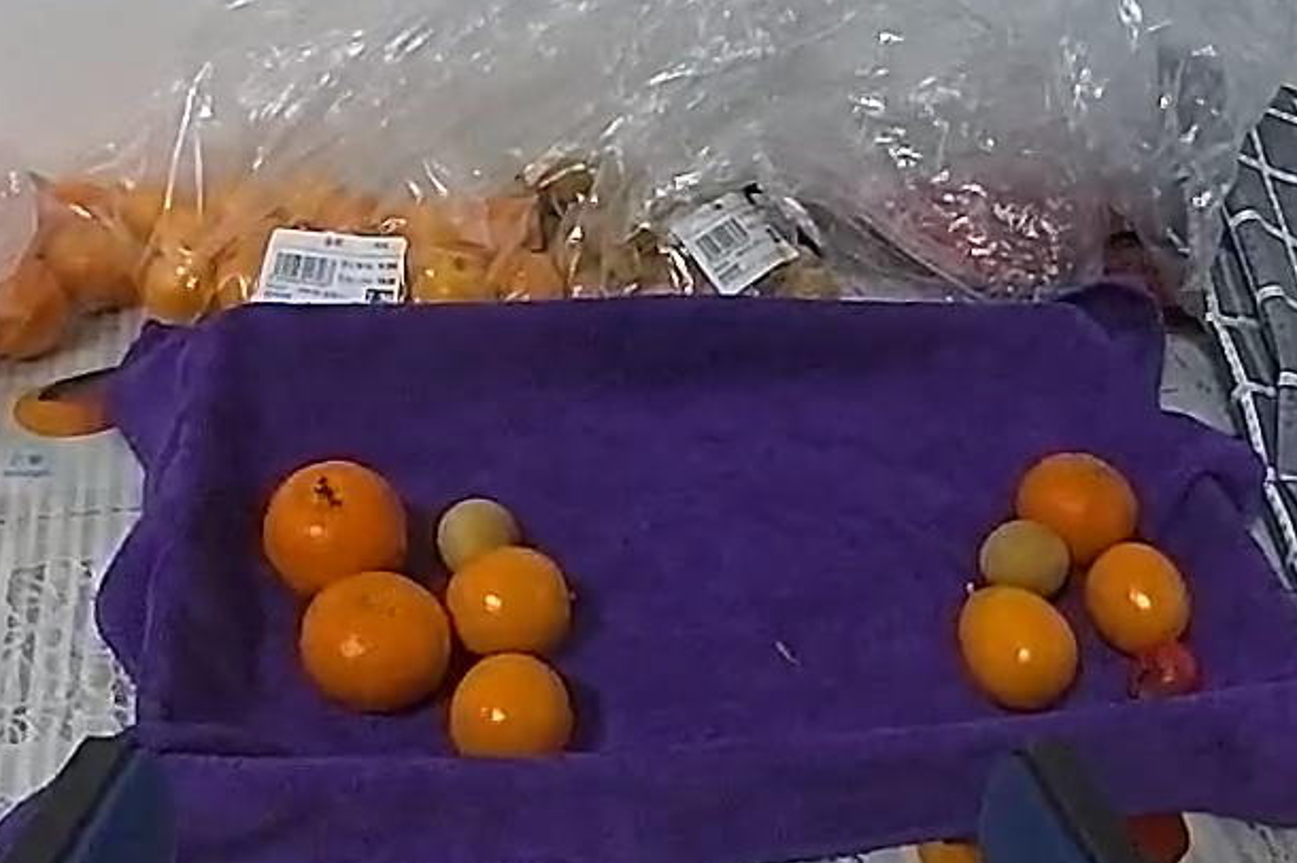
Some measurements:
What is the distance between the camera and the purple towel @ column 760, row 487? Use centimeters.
43.6
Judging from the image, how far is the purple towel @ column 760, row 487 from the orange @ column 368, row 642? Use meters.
0.157
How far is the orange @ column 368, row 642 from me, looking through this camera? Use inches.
13.2
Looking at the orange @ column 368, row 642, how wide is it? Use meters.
0.040
